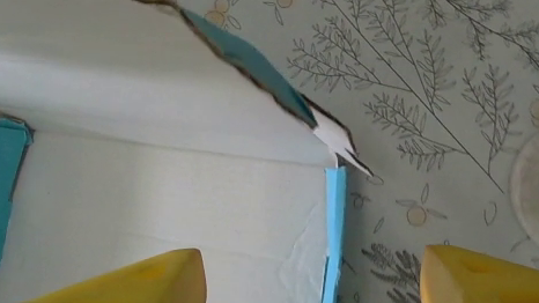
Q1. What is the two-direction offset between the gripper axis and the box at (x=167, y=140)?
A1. Left by 3.0 in / down by 2.1 in

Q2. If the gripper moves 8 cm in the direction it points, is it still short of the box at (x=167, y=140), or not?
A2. Yes

